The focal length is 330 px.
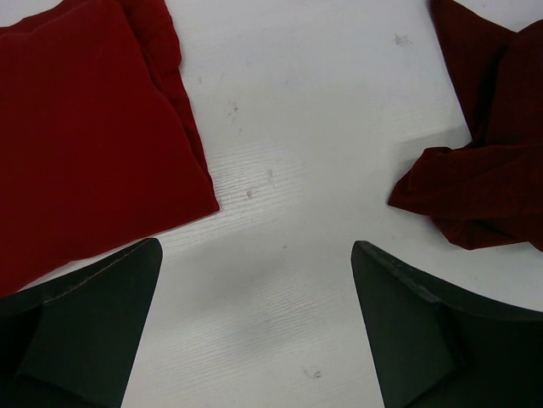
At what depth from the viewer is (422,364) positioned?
8.3cm

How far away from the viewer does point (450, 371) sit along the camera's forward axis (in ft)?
0.232

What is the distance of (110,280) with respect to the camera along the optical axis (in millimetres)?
104

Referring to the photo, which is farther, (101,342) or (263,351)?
(263,351)

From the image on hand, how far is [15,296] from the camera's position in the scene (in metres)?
0.085

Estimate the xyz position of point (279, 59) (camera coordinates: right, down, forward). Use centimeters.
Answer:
(1.2, -15.1, 33.4)

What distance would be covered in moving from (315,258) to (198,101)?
19.3 centimetres

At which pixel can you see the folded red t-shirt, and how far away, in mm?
(85, 127), 274 mm

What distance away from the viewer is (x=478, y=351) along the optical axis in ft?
0.202

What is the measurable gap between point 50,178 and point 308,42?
273 millimetres

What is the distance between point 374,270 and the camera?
0.119 m

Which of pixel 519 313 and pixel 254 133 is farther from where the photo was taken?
pixel 254 133

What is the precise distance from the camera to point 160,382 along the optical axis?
310 millimetres

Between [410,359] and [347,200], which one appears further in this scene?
[347,200]

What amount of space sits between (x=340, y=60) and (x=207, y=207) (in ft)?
0.670

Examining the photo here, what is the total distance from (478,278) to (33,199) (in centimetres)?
43.2

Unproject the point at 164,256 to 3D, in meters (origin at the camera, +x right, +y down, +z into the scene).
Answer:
(-0.099, 0.045, 0.315)

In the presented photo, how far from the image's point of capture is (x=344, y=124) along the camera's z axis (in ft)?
1.113
